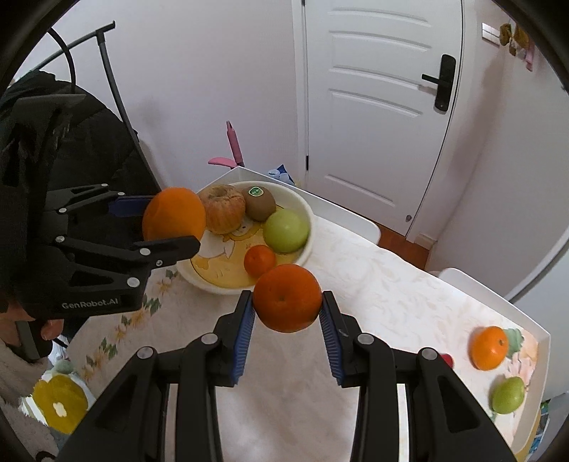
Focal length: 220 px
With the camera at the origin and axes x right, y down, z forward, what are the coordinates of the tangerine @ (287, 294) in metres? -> (0.001, 0.025, 0.105)
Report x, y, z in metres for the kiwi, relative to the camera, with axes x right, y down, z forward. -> (-0.036, -0.058, 0.306)
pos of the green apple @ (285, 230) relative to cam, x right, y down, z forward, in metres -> (0.000, -0.014, 0.257)
